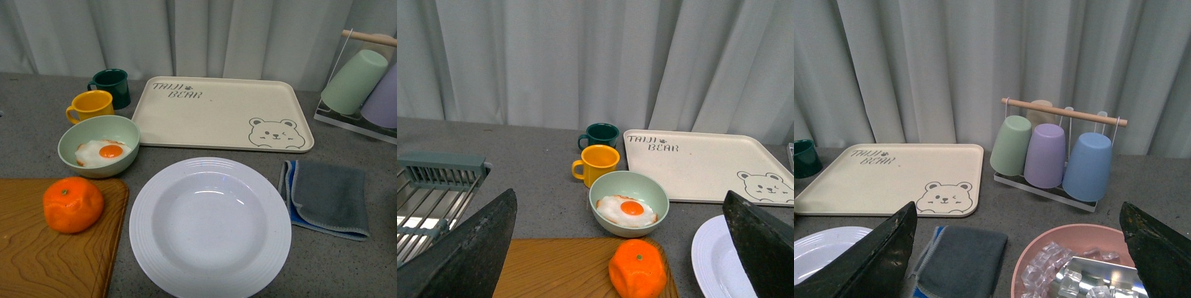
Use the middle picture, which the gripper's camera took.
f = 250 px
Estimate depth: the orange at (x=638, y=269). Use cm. 30
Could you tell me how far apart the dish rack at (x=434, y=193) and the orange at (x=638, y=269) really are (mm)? 503
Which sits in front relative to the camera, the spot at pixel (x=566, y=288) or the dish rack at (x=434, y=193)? spot at pixel (x=566, y=288)
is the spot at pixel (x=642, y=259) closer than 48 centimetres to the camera Yes
